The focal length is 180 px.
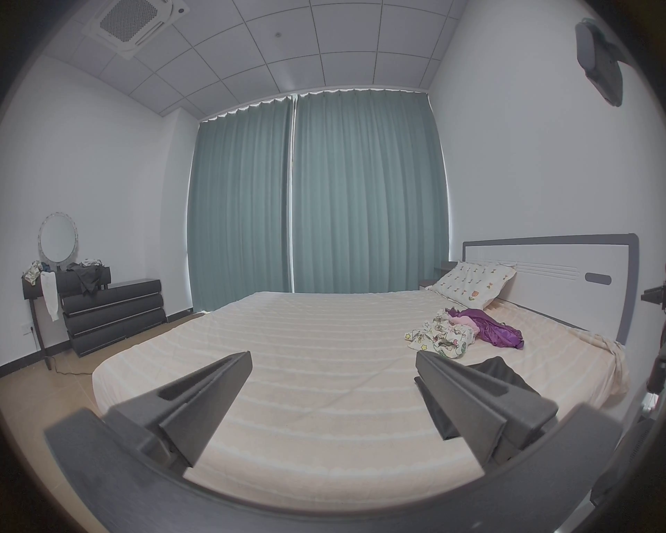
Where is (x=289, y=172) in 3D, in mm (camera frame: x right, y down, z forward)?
(-488, -1074, 1881)

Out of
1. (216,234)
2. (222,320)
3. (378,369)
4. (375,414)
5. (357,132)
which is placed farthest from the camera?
(216,234)

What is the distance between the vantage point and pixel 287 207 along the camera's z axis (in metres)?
1.909

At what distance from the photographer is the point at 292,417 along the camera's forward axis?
335mm

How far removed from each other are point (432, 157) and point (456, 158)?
13.18 inches

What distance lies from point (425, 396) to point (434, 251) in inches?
72.17

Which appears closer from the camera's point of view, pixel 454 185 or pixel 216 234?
pixel 454 185

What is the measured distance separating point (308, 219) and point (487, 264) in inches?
67.42

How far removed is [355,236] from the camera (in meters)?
1.888

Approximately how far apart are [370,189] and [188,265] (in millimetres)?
2546

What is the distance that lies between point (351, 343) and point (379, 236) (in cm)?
139.2

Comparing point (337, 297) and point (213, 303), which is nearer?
point (337, 297)

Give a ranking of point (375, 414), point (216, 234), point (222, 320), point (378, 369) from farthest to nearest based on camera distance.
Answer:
1. point (216, 234)
2. point (222, 320)
3. point (378, 369)
4. point (375, 414)

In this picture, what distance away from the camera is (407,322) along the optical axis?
0.880 m

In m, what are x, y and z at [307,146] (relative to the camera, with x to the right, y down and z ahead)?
(-0.284, -1.396, 1.838)

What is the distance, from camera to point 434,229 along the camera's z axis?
183.4 centimetres

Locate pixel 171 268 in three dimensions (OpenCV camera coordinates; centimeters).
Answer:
(-202.6, 2.3, 180.6)

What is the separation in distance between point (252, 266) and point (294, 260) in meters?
0.521

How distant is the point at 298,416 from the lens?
0.339 metres

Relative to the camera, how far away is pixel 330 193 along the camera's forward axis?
1866 mm

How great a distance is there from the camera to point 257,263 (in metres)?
1.991

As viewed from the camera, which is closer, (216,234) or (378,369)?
(378,369)

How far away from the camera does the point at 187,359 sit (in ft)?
1.651
